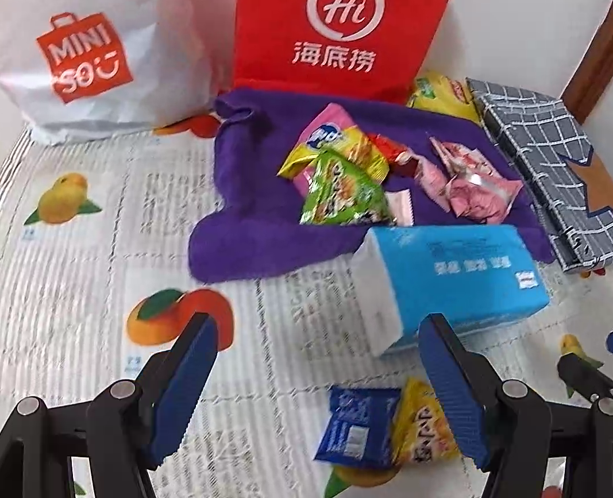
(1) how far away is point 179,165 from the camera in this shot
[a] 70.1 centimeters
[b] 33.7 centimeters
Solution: [b]
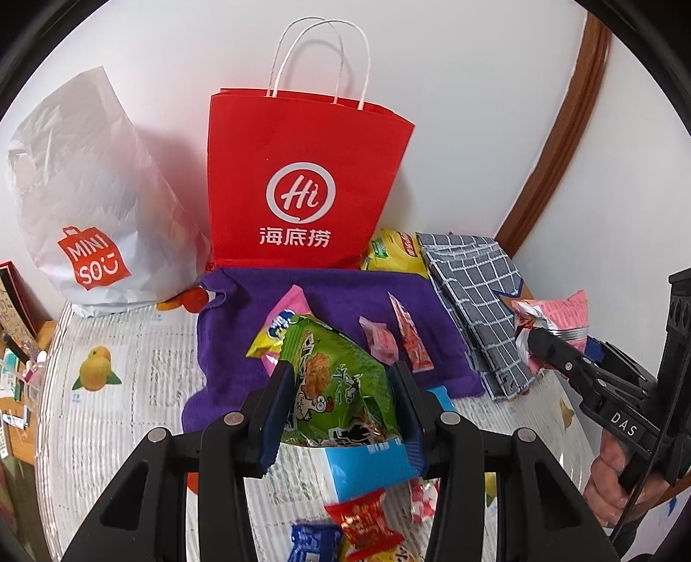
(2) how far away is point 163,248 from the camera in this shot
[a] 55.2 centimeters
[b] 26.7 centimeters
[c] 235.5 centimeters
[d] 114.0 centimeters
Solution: [b]
